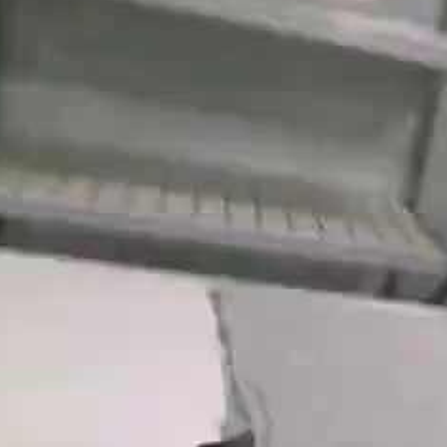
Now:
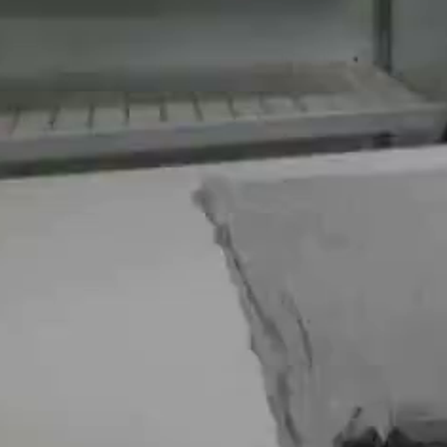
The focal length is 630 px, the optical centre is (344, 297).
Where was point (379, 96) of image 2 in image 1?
[396, 233]
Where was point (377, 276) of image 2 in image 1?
[329, 428]
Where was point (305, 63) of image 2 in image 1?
[337, 185]
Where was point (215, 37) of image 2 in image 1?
[262, 145]
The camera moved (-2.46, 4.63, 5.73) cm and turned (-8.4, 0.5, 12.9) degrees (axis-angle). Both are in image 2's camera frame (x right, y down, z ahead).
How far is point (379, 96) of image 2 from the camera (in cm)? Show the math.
Match in image 1: (396, 233)
Lens distortion: small
Corrected for the turn = (396, 233) rotated by (8.4, -0.5, -12.9) degrees = (365, 129)
Parallax in y = 129 - 96 = 33 px
Pixels from centre = 129 - 297 = -168 px
Depth = (focal length × move down - pixels from centre × move ahead) / parallax = (630 × 4.63 - (-168) × 5.73) / 33 = (2916.9 - (-962.64)) / 33 = 3879.54 / 33 = 117.6 cm
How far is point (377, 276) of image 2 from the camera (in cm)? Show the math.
Match in image 1: (329, 428)
Lens distortion: small
Corrected for the turn = (329, 428) rotated by (8.4, -0.5, -12.9) degrees = (343, 335)
Parallax in y = 335 - 276 = 59 px
Pixels from centre = 335 - 297 = 38 px
Depth = (focal length × move down - pixels from centre × move ahead) / parallax = (630 × 4.63 - 38 × 5.73) / 59 = (2916.9 - 217.74) / 59 = 2699.16 / 59 = 45.7 cm
